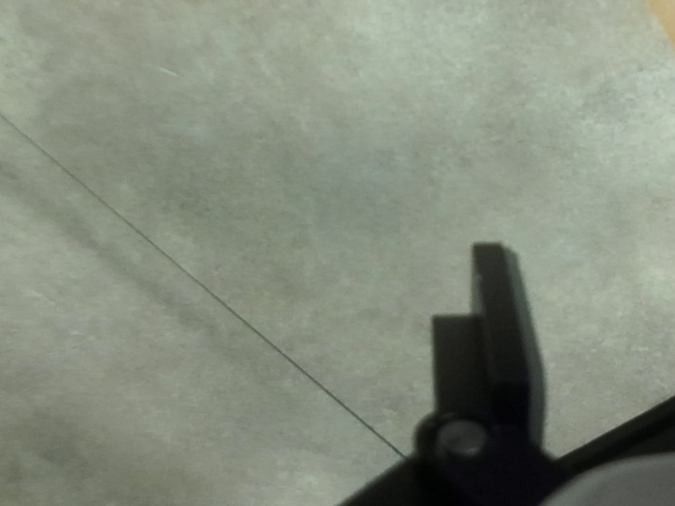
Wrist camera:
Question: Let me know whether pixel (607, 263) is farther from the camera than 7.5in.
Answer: Yes

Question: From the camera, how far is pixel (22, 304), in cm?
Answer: 29.8cm

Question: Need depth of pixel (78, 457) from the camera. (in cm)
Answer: 34.0cm

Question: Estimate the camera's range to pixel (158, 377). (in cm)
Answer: 31.4cm

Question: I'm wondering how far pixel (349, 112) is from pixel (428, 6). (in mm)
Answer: 39mm

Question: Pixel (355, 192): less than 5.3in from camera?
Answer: No

